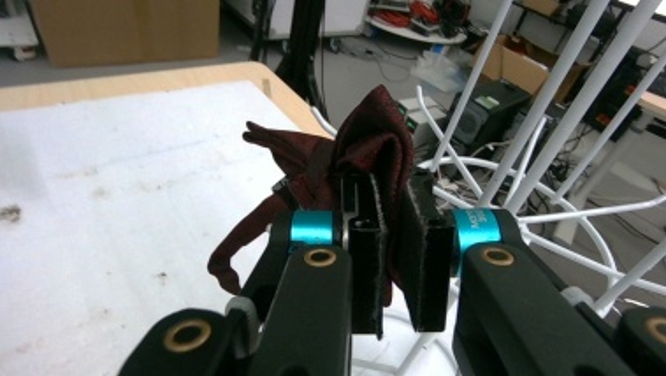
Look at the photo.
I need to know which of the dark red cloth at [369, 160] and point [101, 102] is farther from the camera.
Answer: Point [101, 102].
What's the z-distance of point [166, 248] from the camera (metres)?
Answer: 0.367 metres.
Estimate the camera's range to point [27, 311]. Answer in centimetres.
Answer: 30.1 centimetres.
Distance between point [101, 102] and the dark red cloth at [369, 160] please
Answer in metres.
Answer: 0.521 metres.
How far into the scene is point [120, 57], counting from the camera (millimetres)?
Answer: 1773 millimetres.
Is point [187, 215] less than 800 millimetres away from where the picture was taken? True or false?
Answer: True.
